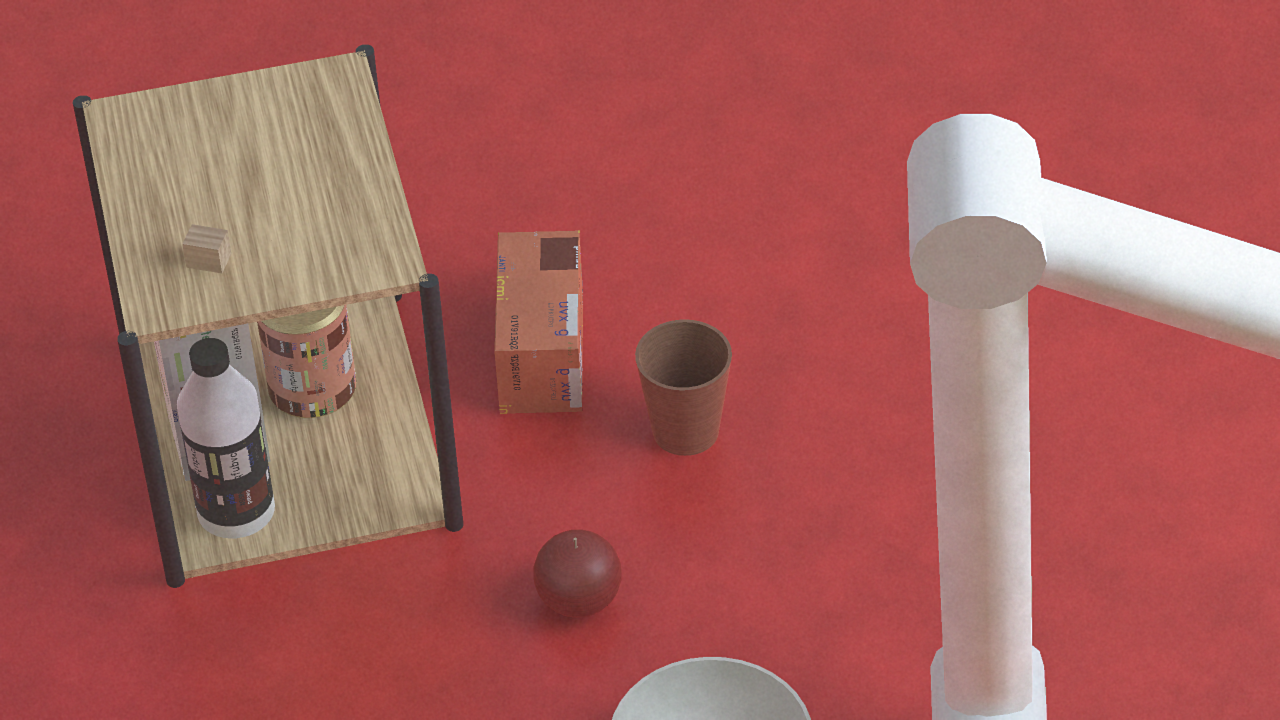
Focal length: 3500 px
6 feet — is the block @ (206,248) closer than that to the camera? Yes or no? Answer: No.
15 feet — is the bottle @ (224,444) closer than that to the camera? Yes or no? Answer: Yes.
20 feet — is the spot at (363,476) closer than that to the camera? Yes or no? Answer: Yes.
20 feet — is the cup @ (684,383) closer than that to the camera? Yes or no? Answer: Yes.
6.2 feet — is the box @ (539,322) closer than that to the camera? Yes or no? Answer: No.
4 feet — is the spot at (448,413) closer than that to the camera? Yes or no? Answer: No.
From the bottle @ (224,444), how far is the cup @ (684,383) in feet? Leave out the unit. Answer: 1.3
